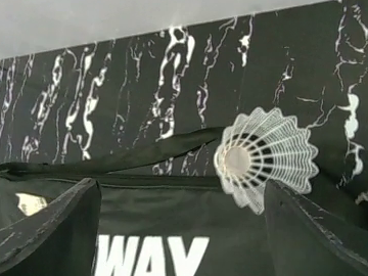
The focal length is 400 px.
Straight-line range from the fingertips to the bag near <164, 272>: 0.207 m.
Counting only the direction the gripper points, the shuttlecock near <267, 157> is ahead of the jaw tips by 0.074 m.
To center on the shuttlecock near <267, 157>, the arm must translate right.
